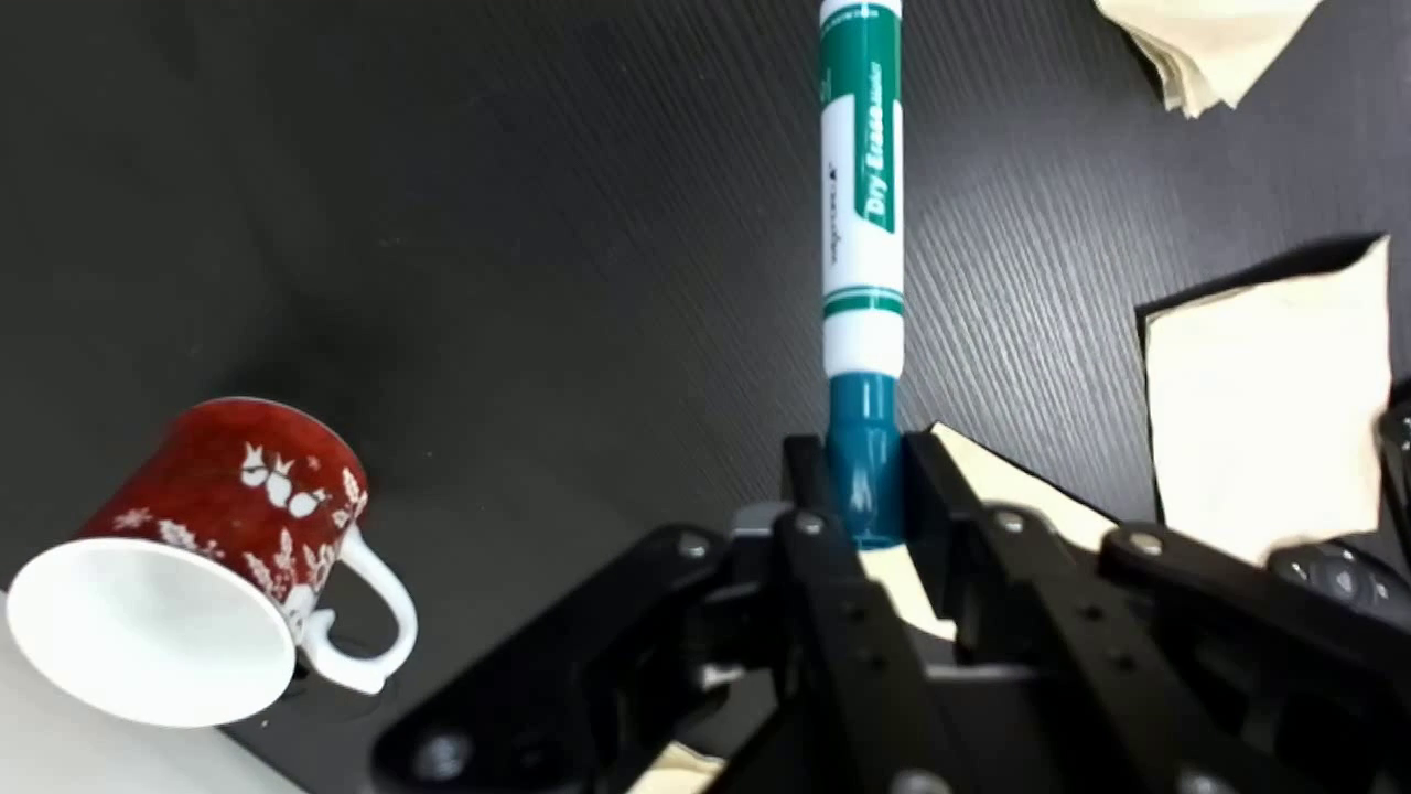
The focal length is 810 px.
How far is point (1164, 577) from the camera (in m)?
0.112
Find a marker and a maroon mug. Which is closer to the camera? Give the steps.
Marker: at (860, 246), depth ≈ 16.1 cm
Maroon mug: at (163, 615), depth ≈ 30.3 cm
Comparison: 16.1 < 30.3
Answer: marker
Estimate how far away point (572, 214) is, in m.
0.313
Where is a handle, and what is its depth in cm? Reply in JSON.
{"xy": [359, 674], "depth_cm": 32.6}
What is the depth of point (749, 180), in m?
0.309
